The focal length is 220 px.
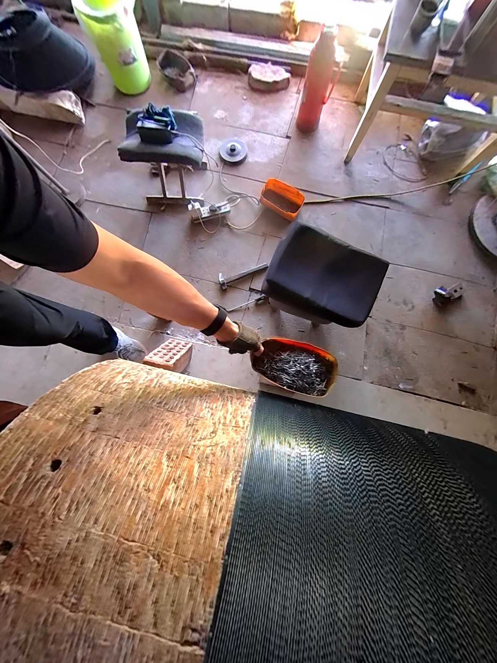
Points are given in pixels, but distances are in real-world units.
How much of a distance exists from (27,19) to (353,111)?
170.0 centimetres

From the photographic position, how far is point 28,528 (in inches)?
11.37

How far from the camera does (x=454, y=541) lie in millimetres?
318

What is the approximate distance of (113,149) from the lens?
117.0cm

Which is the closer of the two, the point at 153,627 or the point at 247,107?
the point at 153,627

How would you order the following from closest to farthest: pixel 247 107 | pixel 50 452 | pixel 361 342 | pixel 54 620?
pixel 54 620 < pixel 50 452 < pixel 361 342 < pixel 247 107

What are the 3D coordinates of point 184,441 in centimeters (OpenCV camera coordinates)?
(-11.0, 19.0, 37.8)

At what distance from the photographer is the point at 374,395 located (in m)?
0.967

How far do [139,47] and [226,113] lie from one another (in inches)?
20.65

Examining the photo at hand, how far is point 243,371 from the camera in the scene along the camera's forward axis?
3.300 feet

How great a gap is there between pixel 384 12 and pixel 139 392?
2285 mm

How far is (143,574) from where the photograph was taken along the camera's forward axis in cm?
27.5

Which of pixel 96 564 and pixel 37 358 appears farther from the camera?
pixel 37 358

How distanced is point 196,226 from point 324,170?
2.506 feet

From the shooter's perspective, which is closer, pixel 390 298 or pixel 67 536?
pixel 67 536

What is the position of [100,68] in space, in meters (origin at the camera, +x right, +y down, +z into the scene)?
(-0.843, -1.505, 1.246)

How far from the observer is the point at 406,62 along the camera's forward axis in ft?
2.451

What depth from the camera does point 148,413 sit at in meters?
0.409

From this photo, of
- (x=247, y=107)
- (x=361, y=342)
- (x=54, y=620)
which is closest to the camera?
(x=54, y=620)

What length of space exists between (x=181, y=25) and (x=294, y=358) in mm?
2032

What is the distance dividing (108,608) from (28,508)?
163 millimetres

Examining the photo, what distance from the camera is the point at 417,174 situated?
3.714 feet

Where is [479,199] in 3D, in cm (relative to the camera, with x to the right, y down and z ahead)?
(116.0, -66.5, 109.6)
